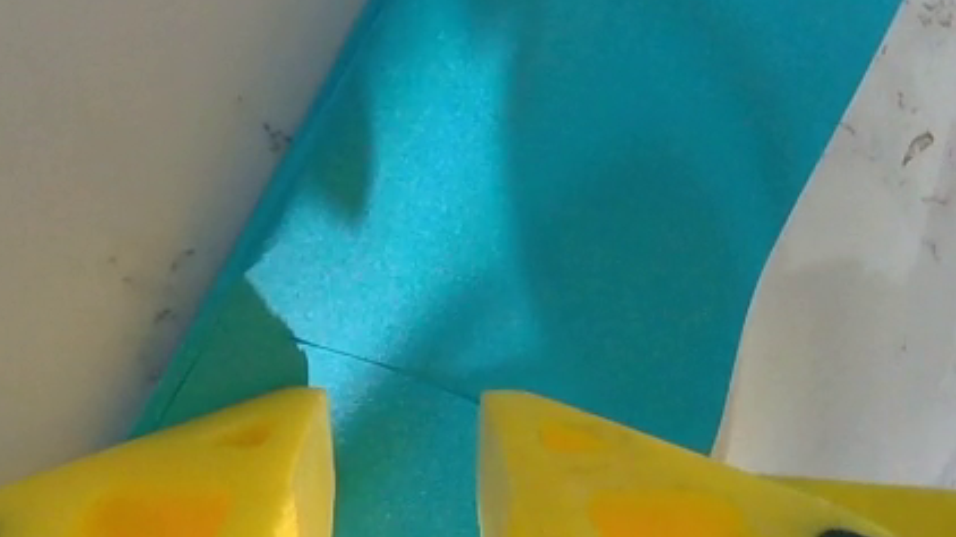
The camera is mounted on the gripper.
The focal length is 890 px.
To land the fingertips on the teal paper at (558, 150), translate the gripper 18mm right, 22mm up and 24mm forward.
